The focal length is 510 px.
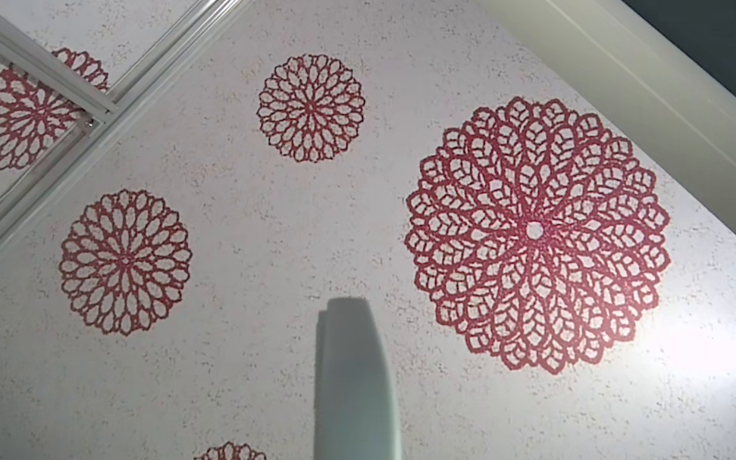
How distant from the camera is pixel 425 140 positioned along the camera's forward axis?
788mm

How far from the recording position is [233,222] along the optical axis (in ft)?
2.57

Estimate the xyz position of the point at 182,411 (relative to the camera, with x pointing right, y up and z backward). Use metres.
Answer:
(-0.276, -0.249, -0.755)

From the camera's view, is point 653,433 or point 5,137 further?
point 653,433

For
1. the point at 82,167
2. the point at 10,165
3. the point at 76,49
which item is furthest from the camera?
the point at 82,167

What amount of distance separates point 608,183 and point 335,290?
0.44 m

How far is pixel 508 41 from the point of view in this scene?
0.81m

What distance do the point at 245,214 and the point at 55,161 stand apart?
0.30m

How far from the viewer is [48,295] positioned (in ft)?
2.55

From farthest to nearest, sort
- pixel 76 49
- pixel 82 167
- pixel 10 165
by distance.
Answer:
pixel 82 167 > pixel 10 165 > pixel 76 49

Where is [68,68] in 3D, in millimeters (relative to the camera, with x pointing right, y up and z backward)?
(-412, 208, -678)

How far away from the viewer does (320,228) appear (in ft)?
2.55

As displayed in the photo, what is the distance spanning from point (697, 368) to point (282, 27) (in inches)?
30.87

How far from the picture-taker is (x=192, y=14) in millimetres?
785

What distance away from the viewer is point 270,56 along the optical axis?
809mm

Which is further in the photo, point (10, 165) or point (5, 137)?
point (10, 165)

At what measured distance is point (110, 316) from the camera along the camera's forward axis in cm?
77.2

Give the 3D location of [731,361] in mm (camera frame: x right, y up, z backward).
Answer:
(511, -173, -746)

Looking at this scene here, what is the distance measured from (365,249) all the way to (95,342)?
428mm

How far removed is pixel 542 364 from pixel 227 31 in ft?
2.25

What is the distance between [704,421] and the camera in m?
0.74

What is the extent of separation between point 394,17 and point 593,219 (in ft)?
1.40

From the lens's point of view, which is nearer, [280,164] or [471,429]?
[471,429]
